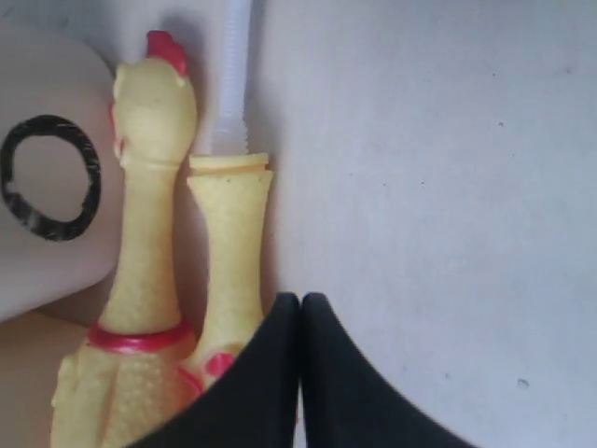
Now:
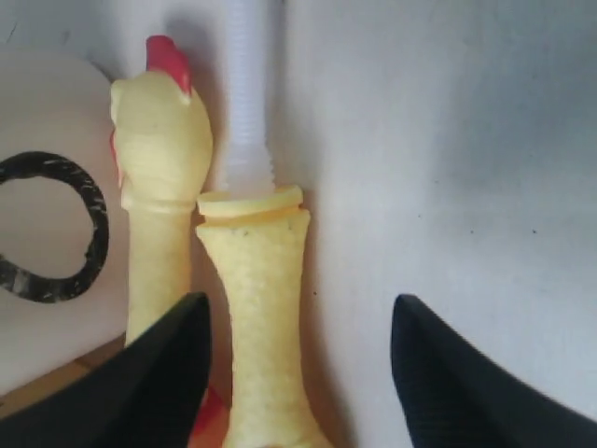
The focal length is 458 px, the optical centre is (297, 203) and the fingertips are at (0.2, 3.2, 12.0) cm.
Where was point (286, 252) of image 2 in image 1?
[255, 197]
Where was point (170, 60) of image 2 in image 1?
[169, 50]
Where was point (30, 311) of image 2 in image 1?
[38, 245]
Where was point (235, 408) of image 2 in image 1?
[209, 314]
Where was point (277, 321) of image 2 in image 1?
[245, 248]
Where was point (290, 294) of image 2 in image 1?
[255, 228]
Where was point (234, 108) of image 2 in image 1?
[222, 90]
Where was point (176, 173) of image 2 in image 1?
[169, 139]
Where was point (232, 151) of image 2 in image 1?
[218, 122]
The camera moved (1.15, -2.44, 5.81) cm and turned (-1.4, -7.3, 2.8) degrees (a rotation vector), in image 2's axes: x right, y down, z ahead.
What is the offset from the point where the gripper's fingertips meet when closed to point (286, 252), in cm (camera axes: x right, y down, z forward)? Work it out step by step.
Same point in image 1: (255, 197)
Lens distortion: small
Corrected for the turn = (255, 197) rotated by (1.4, 7.3, -2.8) degrees = (313, 186)
Shift in y = 186 - 252 = -66 px
Pixels from centre = 186 - 203 = -17 px
Depth = (focal length * move down - pixels from centre * move ahead) / shift = (458 * (-2.44) - (-17) * 5.81) / (-66) = (-1117.52 - (-98.77)) / (-66) = -1018.75 / (-66) = 15.4 cm
Right of the camera = (x - centre x) * depth / focal length = (286 - 297) * 15.4 / 458 = -0.4 cm
Down from the camera = (y - centre y) * depth / focal length = (252 - 203) * 15.4 / 458 = 1.6 cm
Offset = (right, down, depth) - fingertips = (-0.4, 1.6, 15.4) - (0.2, 3.2, 12.0) = (-0.6, -1.6, 3.4) cm
If I closed now, would that point be between the fingertips? no
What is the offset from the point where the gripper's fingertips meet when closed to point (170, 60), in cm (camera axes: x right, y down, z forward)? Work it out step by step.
Same point in image 1: (169, 50)
Lens distortion: small
Corrected for the turn = (169, 50) rotated by (1.4, 7.3, -2.8) degrees = (222, 47)
Shift in x = 222 - 170 = 52 px
Pixels from centre = 222 - 297 = -75 px
Depth = (focal length * move right - pixels from centre * move ahead) / shift = (458 * 1.15 - (-75) * 5.81) / 52 = (526.7 - (-435.75)) / 52 = 962.45 / 52 = 18.5 cm
Right of the camera = (x - centre x) * depth / focal length = (170 - 297) * 18.5 / 458 = -5.1 cm
Down from the camera = (y - centre y) * depth / focal length = (60 - 203) * 18.5 / 458 = -5.8 cm
Offset = (right, down, depth) - fingertips = (-5.1, -5.8, 18.5) - (0.2, 3.2, 12.0) = (-5.3, -9.0, 6.5) cm
If I closed now, would that point be between the fingertips? no
